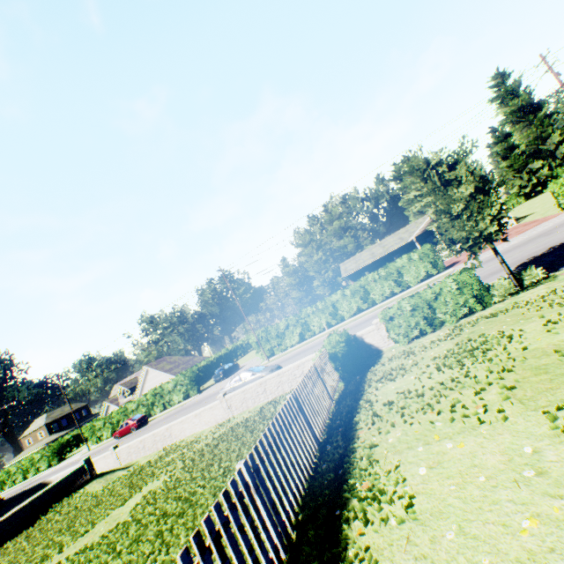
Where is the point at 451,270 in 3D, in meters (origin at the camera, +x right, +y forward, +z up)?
(14.97, 24.89, 0.97)

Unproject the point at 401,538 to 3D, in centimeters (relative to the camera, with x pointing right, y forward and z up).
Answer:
(127, 301, -274)

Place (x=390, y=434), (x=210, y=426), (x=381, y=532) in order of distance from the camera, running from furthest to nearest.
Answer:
(x=210, y=426) > (x=390, y=434) > (x=381, y=532)

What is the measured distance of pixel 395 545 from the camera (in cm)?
297

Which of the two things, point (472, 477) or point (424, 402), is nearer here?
point (472, 477)

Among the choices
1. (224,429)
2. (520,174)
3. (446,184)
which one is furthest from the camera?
(520,174)

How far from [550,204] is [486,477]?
44382mm

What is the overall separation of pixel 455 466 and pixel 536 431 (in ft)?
3.42

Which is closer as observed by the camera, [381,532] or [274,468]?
[381,532]

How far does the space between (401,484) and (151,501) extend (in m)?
7.99

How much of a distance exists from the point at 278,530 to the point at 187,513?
364 centimetres

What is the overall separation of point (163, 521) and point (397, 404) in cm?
581

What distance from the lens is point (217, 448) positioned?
10.8 m

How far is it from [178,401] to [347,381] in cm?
3428

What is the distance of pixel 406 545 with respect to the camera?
2908mm

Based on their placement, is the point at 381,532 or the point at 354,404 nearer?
the point at 381,532

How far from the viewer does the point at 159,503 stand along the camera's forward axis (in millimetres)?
7770

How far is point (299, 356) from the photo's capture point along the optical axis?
24531 mm

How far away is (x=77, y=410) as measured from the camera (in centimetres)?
7200

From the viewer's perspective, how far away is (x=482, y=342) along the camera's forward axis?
6.73m

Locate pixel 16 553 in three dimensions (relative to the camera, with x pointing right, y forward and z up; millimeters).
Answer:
(-9289, 9859, -9505)

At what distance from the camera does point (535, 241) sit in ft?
63.2

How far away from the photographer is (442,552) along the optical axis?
267cm
